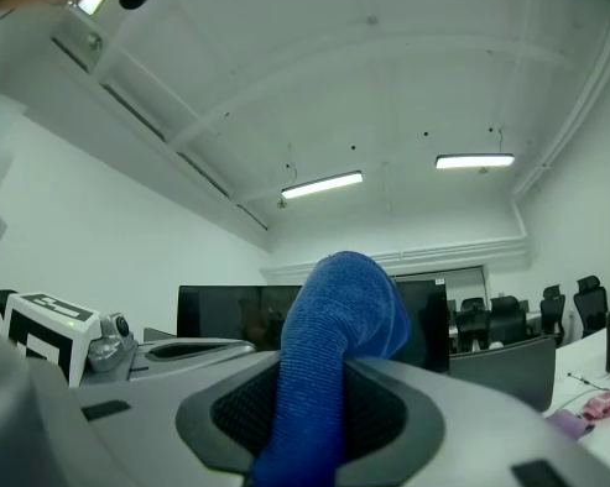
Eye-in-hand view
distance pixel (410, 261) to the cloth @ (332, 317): 3400 mm.
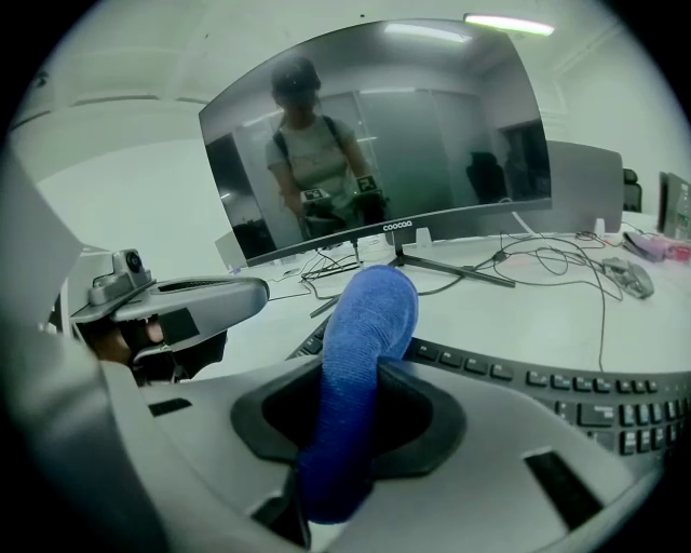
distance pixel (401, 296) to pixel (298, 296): 298 mm.
